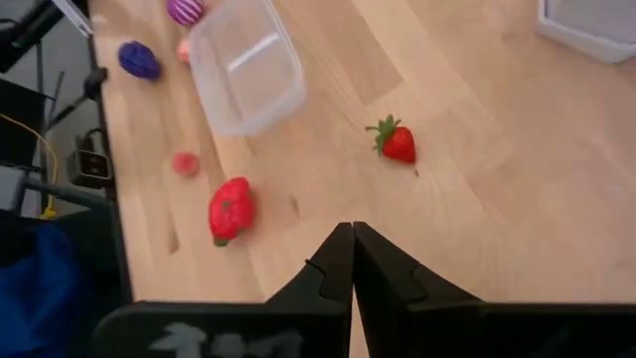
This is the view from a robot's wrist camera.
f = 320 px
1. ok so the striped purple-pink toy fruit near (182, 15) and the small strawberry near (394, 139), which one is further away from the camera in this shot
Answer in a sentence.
Comparing the small strawberry near (394, 139) and the striped purple-pink toy fruit near (182, 15), the more distant object is the striped purple-pink toy fruit.
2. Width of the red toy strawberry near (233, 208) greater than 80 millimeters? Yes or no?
No.
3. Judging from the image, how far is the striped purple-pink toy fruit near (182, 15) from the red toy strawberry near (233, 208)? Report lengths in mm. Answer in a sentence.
Between the striped purple-pink toy fruit near (182, 15) and the red toy strawberry near (233, 208), the distance is 314 millimeters.
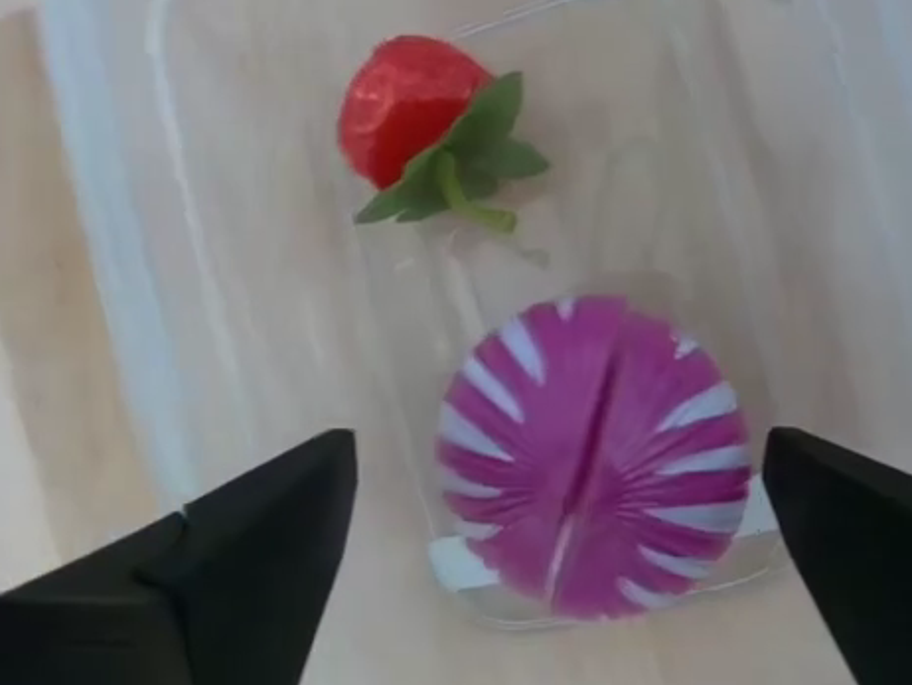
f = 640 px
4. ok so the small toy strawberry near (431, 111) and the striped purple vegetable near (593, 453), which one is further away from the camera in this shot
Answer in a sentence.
Comparing the striped purple vegetable near (593, 453) and the small toy strawberry near (431, 111), the more distant object is the small toy strawberry.
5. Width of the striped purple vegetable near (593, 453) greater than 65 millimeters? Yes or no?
No.
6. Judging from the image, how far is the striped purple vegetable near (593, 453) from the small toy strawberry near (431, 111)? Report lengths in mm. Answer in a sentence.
Between the striped purple vegetable near (593, 453) and the small toy strawberry near (431, 111), the distance is 68 millimeters.
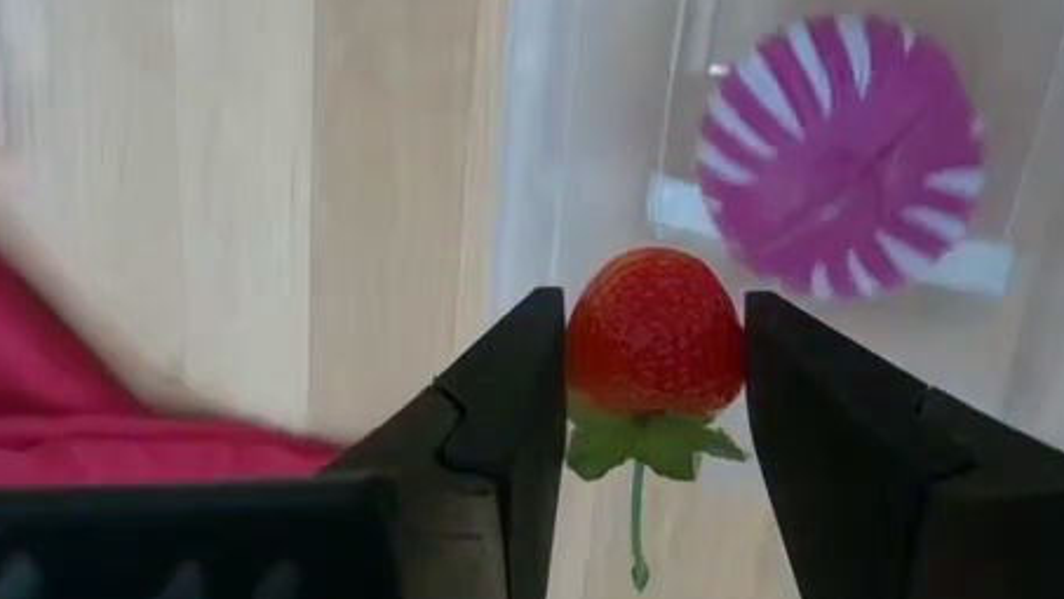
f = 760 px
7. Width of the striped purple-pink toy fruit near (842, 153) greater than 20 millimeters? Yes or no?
Yes.
